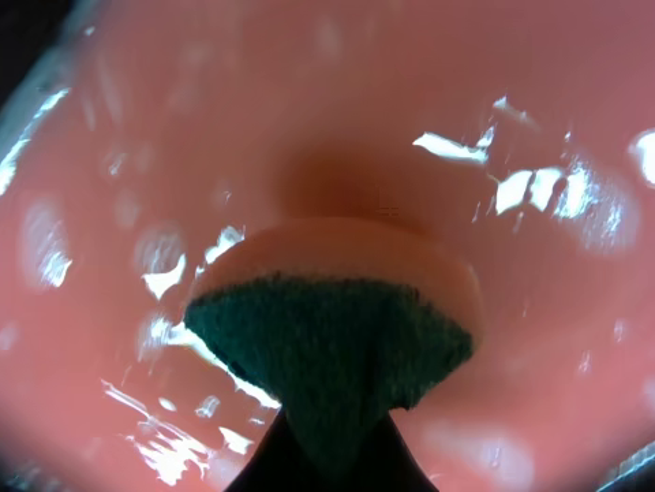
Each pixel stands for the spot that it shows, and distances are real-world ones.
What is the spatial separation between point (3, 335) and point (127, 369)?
39 millimetres

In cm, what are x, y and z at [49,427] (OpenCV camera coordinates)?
(-9.2, 6.0, 14.5)

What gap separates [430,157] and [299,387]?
0.056 metres

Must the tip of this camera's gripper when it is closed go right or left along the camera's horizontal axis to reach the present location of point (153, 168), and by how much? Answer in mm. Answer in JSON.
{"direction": "left", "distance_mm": 41}

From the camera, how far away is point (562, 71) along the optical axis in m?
0.086

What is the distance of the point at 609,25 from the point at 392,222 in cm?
5.5

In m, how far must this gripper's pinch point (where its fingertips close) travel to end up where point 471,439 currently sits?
0.054

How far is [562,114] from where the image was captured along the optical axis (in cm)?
8.9

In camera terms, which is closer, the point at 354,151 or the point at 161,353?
the point at 354,151

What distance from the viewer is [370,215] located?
0.099 m

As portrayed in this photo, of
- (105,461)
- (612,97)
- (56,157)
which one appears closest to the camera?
(612,97)

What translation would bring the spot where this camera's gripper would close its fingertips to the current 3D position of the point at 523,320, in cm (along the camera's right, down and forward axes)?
(4.8, -1.6, 1.3)

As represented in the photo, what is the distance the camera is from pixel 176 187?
10.7 cm

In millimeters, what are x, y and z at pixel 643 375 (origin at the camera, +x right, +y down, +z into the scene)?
(79, 32, 108)

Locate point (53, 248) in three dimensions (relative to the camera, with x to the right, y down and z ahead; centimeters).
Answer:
(-7.3, 0.1, 11.8)

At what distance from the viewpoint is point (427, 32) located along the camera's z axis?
0.087 m

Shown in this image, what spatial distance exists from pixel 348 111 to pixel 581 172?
51mm

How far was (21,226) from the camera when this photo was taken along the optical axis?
0.116m

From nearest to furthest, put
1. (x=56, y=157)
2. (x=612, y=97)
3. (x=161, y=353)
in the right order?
(x=612, y=97) → (x=56, y=157) → (x=161, y=353)

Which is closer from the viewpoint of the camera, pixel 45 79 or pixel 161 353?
pixel 45 79

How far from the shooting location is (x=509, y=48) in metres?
0.086

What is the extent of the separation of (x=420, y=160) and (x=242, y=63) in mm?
43

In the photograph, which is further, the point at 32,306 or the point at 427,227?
the point at 32,306

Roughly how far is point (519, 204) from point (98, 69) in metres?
0.097

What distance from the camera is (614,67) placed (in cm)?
8.4

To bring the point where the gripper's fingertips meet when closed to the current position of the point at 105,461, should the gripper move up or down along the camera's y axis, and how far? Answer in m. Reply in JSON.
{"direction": "down", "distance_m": 0.038}

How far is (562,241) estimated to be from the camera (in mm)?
99
